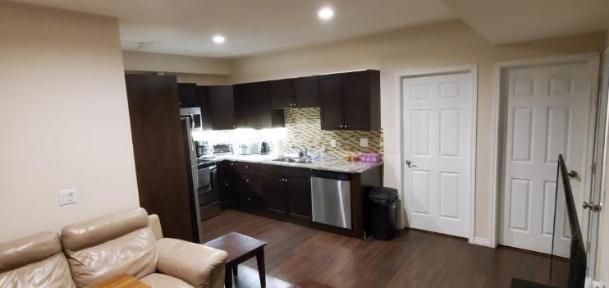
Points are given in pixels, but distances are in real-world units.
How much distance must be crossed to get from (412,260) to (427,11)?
245 centimetres

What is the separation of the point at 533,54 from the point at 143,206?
402 cm

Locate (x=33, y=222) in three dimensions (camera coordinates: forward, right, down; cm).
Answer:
(244, -201, 58)

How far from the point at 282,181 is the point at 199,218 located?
1.30m

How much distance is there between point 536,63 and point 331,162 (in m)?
2.48

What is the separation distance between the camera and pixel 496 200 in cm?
374

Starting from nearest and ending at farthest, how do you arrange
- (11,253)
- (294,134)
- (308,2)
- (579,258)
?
(579,258) → (11,253) → (308,2) → (294,134)

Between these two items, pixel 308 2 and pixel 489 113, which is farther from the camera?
pixel 489 113

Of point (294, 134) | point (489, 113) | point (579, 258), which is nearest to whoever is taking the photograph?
point (579, 258)

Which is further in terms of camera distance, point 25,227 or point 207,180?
point 207,180

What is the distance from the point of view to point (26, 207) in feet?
7.89

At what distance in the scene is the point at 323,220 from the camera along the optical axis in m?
4.43

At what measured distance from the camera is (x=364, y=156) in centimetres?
448

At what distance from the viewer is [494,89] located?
3570 millimetres

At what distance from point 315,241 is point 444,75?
2429 mm

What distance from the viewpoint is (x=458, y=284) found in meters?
3.09

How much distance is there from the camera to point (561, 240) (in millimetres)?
3349

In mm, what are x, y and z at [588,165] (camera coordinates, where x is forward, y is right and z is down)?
(3235, 2573, 197)

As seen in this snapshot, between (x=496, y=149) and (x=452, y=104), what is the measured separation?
2.15 ft

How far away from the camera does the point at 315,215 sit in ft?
14.8

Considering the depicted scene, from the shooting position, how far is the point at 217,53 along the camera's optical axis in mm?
5022

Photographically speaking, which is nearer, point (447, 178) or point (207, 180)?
point (447, 178)

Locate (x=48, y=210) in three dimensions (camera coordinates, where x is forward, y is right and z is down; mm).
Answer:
(2516, -1949, 507)
